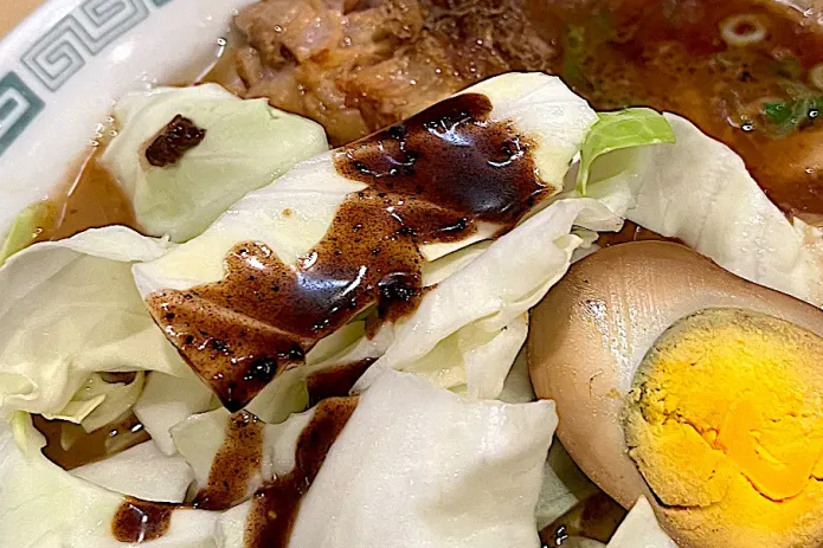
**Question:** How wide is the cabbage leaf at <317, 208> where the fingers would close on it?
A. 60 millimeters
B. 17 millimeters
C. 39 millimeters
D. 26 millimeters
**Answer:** C

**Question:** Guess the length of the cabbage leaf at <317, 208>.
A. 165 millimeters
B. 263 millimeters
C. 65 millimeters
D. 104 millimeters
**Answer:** C

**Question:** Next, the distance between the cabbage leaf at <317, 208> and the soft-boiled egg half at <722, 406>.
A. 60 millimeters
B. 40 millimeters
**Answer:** A

